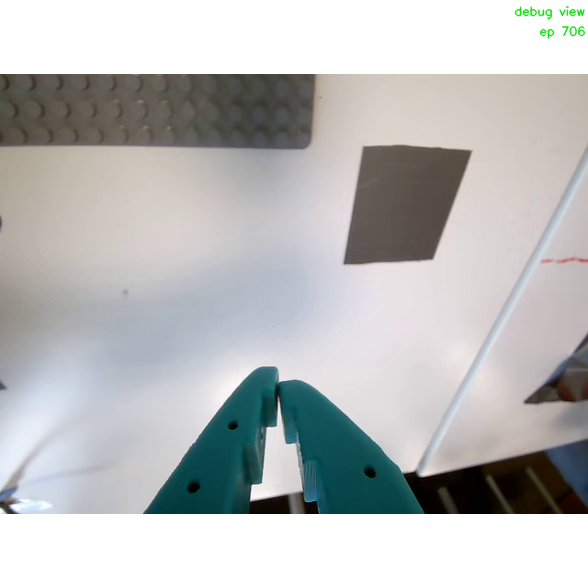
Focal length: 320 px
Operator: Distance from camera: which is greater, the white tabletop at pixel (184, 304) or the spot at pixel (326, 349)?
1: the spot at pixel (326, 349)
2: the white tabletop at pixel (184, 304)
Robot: 1
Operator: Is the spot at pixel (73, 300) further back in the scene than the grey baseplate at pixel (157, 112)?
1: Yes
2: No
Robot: 1
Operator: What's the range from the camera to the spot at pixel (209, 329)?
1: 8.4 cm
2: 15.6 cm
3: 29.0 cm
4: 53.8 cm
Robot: 2
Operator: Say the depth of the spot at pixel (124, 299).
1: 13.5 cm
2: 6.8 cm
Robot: 1
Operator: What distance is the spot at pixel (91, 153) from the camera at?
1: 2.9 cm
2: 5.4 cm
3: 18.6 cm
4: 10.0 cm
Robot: 4
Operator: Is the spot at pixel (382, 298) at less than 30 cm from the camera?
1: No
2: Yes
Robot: 2
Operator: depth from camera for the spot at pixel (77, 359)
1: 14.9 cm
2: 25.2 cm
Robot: 1
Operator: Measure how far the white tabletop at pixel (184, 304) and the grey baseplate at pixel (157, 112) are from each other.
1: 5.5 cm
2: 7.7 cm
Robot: 2
